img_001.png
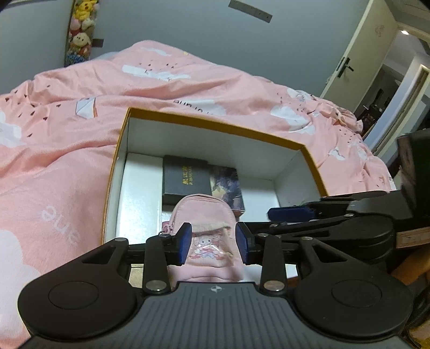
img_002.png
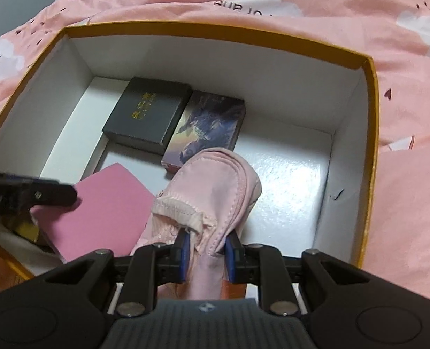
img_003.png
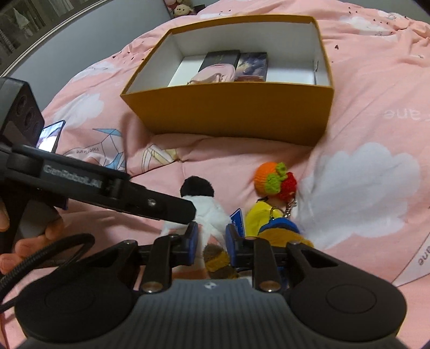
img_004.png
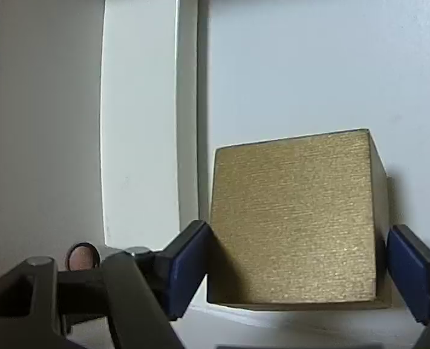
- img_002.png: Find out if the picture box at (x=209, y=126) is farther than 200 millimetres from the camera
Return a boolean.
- true
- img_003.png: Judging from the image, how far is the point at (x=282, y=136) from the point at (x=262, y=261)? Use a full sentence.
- The 3D distance between the point at (x=282, y=136) and the point at (x=262, y=261) comes to 229 millimetres.
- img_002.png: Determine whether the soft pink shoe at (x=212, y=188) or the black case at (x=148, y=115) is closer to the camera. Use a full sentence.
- The soft pink shoe at (x=212, y=188) and the black case at (x=148, y=115) differ in depth, and the closer of them is the soft pink shoe.
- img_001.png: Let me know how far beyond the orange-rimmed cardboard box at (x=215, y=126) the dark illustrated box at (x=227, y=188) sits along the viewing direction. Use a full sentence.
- Relative to the orange-rimmed cardboard box at (x=215, y=126), the dark illustrated box at (x=227, y=188) is further back by 54 millimetres.
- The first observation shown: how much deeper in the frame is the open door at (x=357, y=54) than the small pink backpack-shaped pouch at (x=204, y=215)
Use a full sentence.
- Measured from the camera, the open door at (x=357, y=54) sits behind the small pink backpack-shaped pouch at (x=204, y=215) by 1115 millimetres.
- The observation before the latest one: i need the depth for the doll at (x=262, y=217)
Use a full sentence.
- In camera coordinates, the doll at (x=262, y=217) has a depth of 234 millimetres.
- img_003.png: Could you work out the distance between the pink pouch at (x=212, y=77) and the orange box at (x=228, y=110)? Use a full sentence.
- The distance of the pink pouch at (x=212, y=77) from the orange box at (x=228, y=110) is about 90 millimetres.
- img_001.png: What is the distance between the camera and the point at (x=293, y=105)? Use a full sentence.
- In camera coordinates, the point at (x=293, y=105) has a depth of 751 millimetres.
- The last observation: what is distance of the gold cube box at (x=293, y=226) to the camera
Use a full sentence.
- Seen from the camera, the gold cube box at (x=293, y=226) lies at a depth of 132 millimetres.
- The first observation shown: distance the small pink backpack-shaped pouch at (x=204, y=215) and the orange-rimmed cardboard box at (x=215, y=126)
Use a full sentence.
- The small pink backpack-shaped pouch at (x=204, y=215) and the orange-rimmed cardboard box at (x=215, y=126) are 124 millimetres apart.
